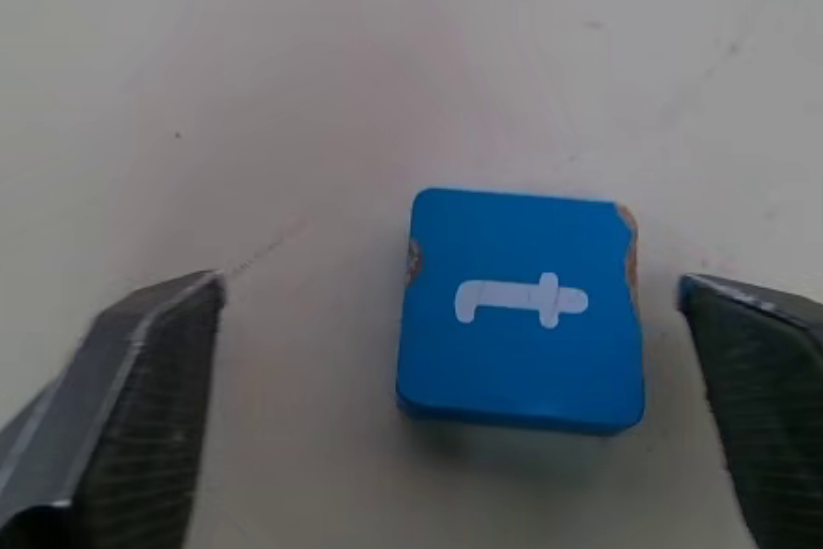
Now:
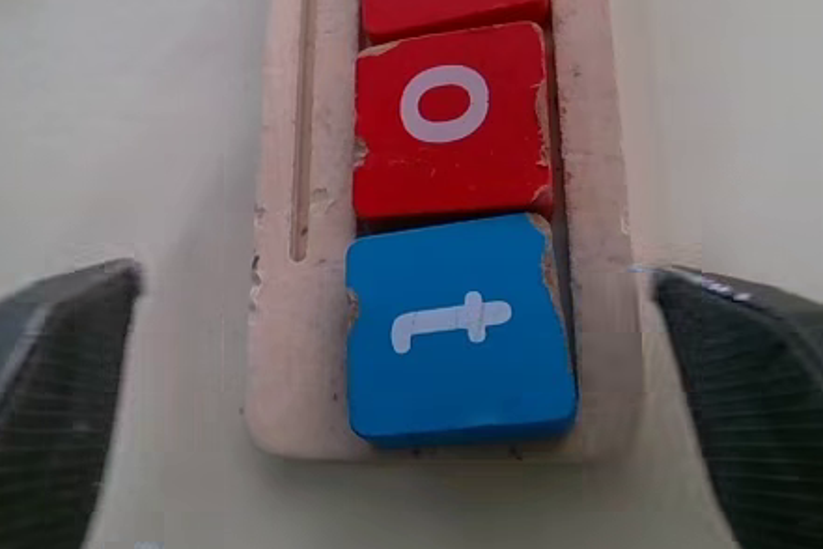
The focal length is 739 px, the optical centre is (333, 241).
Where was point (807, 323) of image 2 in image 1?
on the gripper
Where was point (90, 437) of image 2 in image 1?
on the gripper
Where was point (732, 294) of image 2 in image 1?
on the gripper
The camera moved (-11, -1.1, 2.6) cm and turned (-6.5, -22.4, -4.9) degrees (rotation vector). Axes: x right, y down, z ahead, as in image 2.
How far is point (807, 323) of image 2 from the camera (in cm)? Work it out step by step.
In image 1: it moves with the camera, so can't triangulate
Estimated depth ~ 7.1 cm
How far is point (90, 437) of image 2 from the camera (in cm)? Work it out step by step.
In image 1: it moves with the camera, so can't triangulate
Estimated depth ~ 7.8 cm
